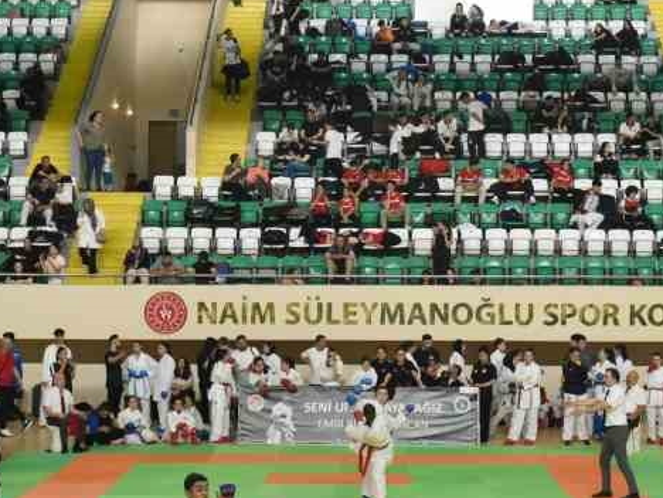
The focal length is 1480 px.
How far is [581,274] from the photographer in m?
28.2

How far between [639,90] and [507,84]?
10.6 ft

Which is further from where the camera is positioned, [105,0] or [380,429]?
[105,0]

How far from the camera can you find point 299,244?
29.1 m

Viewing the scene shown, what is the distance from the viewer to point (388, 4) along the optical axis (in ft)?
132

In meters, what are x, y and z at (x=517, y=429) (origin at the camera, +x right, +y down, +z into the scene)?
(3.24, 3.12, 25.35)

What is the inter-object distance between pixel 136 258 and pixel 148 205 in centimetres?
288

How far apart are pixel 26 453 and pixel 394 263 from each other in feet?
26.4

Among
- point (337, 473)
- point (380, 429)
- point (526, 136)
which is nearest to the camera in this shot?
point (380, 429)

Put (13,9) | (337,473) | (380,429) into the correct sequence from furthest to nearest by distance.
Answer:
(13,9) > (337,473) > (380,429)

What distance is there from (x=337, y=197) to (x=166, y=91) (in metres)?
12.2

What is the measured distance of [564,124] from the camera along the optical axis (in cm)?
3458

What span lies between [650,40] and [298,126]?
9754 millimetres

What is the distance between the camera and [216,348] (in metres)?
26.1

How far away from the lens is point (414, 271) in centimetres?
2816

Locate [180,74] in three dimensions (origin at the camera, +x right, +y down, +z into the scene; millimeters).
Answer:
(-4165, -4804, 41794)

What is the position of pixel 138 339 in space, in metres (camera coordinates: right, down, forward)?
(-3.63, 1.72, 27.93)

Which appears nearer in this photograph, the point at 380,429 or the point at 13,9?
the point at 380,429

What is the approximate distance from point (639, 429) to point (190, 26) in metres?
20.6

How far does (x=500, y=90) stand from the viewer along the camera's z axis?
120 ft

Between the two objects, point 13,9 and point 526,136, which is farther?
point 13,9

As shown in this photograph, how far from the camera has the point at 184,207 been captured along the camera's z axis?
30875mm

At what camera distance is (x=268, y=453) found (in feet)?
79.3
